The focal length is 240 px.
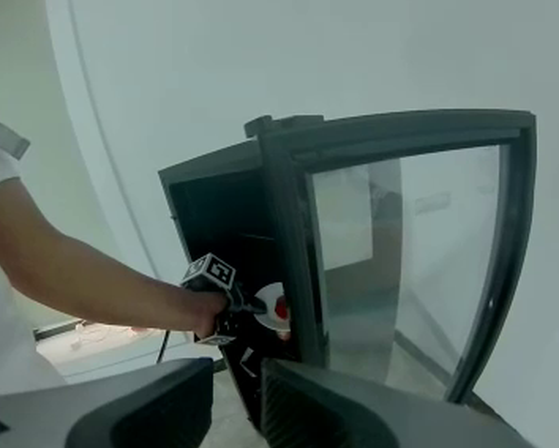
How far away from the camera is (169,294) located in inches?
13.05

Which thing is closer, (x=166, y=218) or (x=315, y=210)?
(x=315, y=210)

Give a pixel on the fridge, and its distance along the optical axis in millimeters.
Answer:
(218,216), 532 millimeters

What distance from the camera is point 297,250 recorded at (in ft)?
0.689

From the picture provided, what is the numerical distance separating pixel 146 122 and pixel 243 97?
14.84 inches

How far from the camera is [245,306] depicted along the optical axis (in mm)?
461

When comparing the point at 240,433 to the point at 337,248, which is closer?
the point at 337,248

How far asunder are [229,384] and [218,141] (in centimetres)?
116.4

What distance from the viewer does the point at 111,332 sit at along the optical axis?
0.961 metres

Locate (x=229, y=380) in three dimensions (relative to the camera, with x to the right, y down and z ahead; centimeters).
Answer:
(-24.1, 82.5, 107.6)

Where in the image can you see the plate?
(277, 303)

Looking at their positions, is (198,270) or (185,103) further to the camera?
(185,103)

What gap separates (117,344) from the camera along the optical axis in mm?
918

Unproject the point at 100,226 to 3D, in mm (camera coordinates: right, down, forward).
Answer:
(-769, -3, 857)

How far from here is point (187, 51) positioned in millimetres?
744

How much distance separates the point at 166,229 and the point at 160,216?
5.7 cm

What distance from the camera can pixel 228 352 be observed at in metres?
0.636

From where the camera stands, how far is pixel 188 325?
347 mm

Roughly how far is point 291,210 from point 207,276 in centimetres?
27.3
